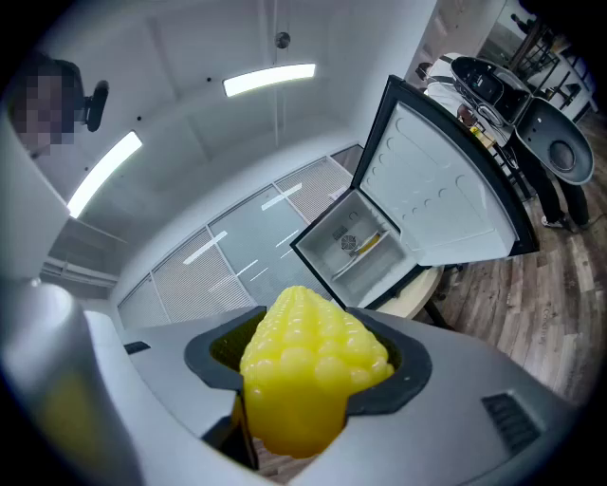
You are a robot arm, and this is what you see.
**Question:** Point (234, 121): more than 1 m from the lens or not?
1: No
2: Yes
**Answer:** 2: Yes

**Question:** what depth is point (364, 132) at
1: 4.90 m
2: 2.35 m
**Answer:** 2: 2.35 m

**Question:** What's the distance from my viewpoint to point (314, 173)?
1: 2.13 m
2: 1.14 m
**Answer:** 1: 2.13 m

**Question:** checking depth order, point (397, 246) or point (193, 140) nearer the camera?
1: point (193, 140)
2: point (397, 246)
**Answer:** 2: point (397, 246)

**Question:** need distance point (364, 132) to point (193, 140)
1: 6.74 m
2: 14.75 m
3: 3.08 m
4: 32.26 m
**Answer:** 3: 3.08 m

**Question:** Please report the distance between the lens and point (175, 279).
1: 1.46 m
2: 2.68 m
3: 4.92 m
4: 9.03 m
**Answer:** 1: 1.46 m

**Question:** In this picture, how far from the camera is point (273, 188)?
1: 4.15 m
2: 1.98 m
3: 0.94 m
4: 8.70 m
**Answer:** 2: 1.98 m

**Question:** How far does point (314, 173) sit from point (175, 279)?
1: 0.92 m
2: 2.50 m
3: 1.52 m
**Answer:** 2: 2.50 m

